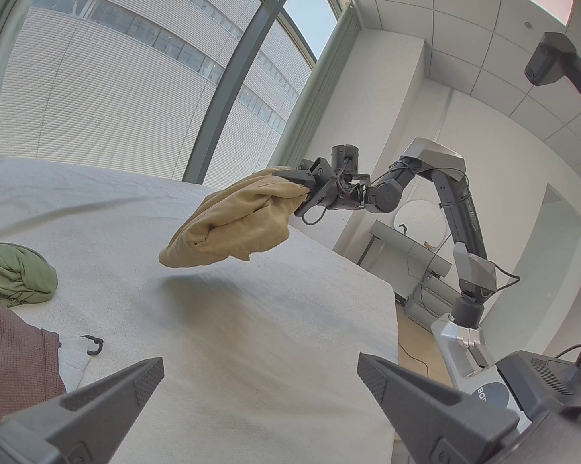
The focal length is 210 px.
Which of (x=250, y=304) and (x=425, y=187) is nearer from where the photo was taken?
(x=250, y=304)

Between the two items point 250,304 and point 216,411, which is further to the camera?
point 250,304

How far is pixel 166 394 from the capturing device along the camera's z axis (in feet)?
0.505

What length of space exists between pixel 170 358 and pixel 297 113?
2151 mm

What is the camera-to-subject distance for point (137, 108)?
3.032 ft

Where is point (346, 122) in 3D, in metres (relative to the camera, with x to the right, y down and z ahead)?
(0.631, -1.188, 2.150)

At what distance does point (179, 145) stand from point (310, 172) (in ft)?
4.448

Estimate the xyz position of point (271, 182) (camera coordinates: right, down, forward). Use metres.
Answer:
(-0.026, -0.070, 0.291)

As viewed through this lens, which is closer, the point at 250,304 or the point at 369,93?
the point at 250,304

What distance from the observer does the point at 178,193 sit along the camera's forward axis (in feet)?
3.088

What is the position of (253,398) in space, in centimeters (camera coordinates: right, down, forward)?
(-3.8, 20.5, 20.5)

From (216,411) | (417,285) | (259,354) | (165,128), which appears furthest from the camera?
(417,285)

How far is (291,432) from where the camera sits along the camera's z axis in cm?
18.0

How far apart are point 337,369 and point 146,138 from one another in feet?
4.896

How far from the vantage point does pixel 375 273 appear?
2691 millimetres

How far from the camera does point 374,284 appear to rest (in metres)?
1.022

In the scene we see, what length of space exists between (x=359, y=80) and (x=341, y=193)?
2440 millimetres

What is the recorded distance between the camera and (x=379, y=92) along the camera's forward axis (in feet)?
6.530

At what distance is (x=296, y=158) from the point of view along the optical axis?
2.195m

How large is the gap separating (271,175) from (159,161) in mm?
1303

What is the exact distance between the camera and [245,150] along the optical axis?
1757mm

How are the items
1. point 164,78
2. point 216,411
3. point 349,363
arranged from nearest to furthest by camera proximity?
point 216,411 < point 349,363 < point 164,78

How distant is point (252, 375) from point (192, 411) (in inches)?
3.91
